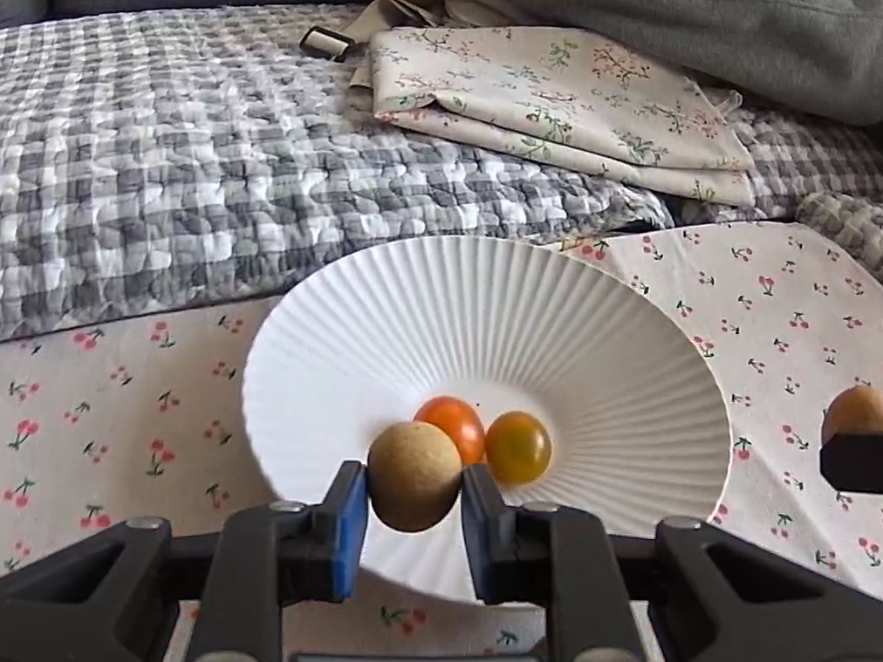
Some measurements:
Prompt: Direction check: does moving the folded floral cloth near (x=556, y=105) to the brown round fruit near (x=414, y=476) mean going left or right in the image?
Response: left

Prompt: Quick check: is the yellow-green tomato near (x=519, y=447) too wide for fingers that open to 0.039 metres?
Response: no

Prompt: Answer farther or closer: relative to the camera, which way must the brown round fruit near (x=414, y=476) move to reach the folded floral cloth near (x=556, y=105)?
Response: farther

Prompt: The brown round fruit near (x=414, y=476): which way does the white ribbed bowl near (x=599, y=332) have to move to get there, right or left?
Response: left

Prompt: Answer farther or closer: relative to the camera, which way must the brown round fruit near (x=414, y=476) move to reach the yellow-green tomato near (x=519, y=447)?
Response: farther

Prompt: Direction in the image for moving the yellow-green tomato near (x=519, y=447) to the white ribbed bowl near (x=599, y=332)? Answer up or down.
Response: up

